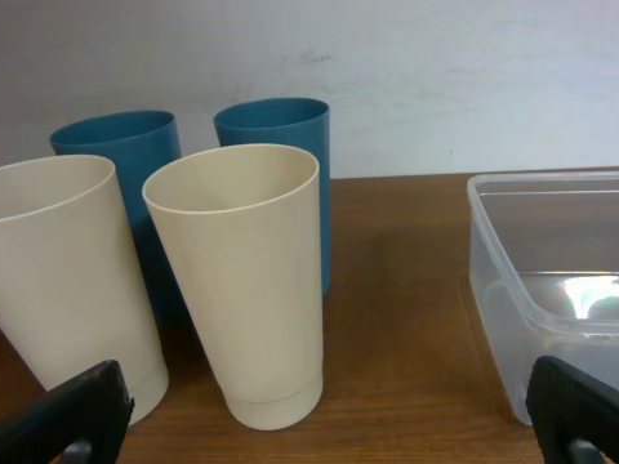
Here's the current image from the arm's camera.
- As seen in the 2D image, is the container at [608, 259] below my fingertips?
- No.
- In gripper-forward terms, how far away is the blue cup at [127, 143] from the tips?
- Approx. 0.208 m.
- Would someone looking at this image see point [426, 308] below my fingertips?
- No.
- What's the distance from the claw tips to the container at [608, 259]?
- Approx. 0.379 m.
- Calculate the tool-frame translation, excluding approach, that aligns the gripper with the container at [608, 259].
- Right: 0.251 m; down: 0.116 m.
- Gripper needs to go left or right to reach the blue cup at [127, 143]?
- Left.
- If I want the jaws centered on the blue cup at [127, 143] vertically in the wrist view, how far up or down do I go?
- Up: 0.003 m.
